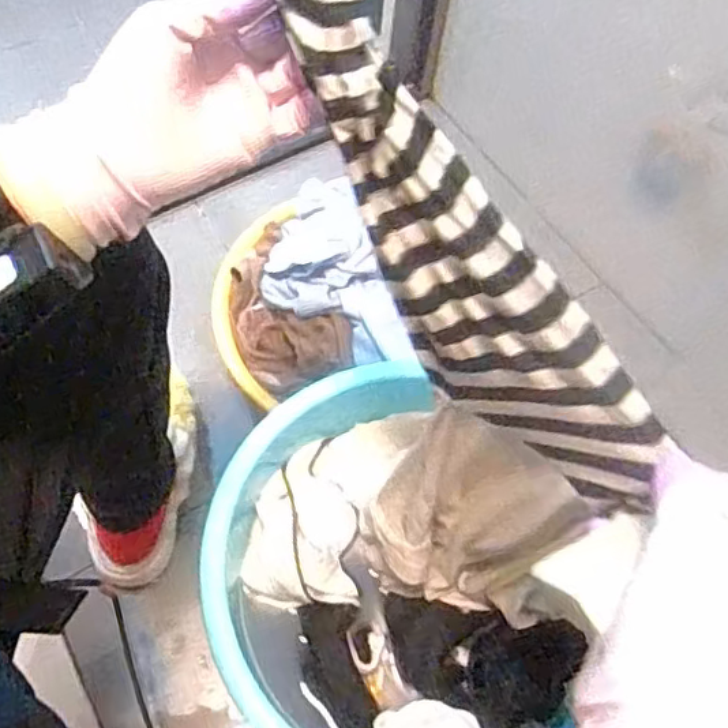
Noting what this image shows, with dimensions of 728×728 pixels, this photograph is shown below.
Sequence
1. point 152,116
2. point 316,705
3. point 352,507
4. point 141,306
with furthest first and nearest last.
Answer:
point 352,507
point 316,705
point 141,306
point 152,116

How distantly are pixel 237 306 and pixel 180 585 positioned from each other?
11.85 inches

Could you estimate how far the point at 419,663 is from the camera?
58.8 cm

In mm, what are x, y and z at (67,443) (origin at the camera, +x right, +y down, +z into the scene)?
(-184, 49, 466)

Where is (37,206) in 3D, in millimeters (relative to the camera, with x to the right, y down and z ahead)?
(-149, -72, 338)

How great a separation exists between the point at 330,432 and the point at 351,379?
59 millimetres

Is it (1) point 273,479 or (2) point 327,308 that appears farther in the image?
(2) point 327,308

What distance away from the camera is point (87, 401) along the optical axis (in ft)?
1.534

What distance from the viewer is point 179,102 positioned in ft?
1.126

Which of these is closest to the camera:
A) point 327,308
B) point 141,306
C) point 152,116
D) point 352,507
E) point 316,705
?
point 152,116

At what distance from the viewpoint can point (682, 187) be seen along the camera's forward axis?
84.9 cm

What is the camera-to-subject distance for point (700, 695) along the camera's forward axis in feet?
0.952

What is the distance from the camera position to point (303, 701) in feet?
1.861

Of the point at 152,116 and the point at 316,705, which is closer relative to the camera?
the point at 152,116

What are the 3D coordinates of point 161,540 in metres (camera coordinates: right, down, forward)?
(-0.210, 0.182, 0.790)

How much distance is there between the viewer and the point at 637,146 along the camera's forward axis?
2.821 ft

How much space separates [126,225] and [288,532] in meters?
0.318

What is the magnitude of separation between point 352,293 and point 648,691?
55.9cm

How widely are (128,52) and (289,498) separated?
14.97 inches

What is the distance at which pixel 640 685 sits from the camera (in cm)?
29.1

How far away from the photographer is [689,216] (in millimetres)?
861

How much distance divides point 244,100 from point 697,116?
1.930 ft

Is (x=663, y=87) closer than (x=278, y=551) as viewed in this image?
No
